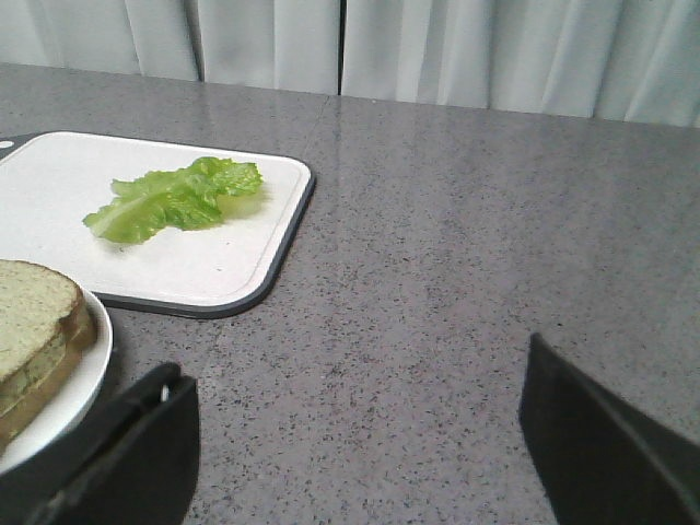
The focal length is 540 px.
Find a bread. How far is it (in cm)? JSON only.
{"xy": [47, 325], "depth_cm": 31.2}
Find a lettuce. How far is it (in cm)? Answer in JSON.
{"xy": [181, 197], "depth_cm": 46.6}
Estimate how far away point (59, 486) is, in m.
0.070
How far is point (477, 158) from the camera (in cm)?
60.4
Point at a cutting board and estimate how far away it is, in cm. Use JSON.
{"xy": [214, 272], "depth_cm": 41.1}
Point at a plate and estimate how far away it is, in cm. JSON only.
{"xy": [71, 404], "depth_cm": 31.1}
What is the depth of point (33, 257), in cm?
41.9
